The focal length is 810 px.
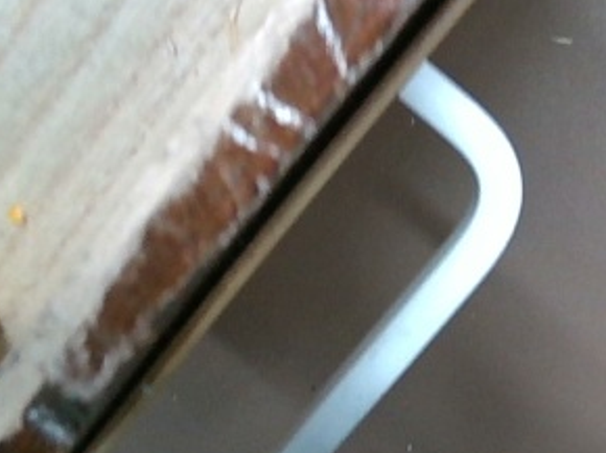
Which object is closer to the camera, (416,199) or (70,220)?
(70,220)

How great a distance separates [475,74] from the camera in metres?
0.267

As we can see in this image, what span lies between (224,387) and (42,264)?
13.2 cm

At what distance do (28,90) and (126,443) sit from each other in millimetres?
172

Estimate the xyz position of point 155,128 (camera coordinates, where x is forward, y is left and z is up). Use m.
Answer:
(0.169, 0.029, 0.020)

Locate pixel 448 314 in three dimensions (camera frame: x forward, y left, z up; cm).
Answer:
(13.6, -2.5, -1.5)

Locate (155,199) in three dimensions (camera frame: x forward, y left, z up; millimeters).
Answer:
(102, 18, 3)

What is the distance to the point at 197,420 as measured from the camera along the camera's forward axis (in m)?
0.301

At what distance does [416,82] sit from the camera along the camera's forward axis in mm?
127

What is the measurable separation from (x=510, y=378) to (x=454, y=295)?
15.6 centimetres

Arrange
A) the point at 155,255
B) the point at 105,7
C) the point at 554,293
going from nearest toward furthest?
the point at 155,255 → the point at 105,7 → the point at 554,293

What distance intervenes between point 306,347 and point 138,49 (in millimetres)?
149

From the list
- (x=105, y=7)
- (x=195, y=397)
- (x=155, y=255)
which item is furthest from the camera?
(x=195, y=397)

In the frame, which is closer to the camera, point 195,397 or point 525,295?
point 525,295

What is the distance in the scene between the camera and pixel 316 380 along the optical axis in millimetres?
290

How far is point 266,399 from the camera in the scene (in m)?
0.295

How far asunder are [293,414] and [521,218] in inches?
4.24

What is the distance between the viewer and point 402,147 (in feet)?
0.899

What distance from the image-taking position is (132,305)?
0.104m

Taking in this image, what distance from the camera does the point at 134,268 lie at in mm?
103

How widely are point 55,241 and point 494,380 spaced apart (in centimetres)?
16.4

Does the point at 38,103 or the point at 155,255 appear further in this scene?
the point at 38,103

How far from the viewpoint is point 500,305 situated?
0.274 meters
